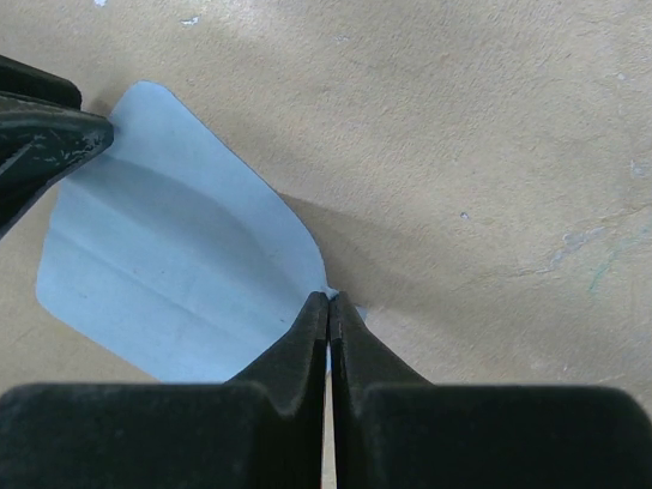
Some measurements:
<question>Estimate depth: the spot at pixel (94, 64). In cm, please.</question>
<answer>18.1 centimeters</answer>
<question>Estimate the distance between the camera and the spot at pixel (578, 180). In cm, please.</question>
<answer>14.9 centimeters</answer>
<question>What's the depth of the spot at pixel (324, 43) in this frame? In cm, please.</question>
<answer>15.8 centimeters</answer>
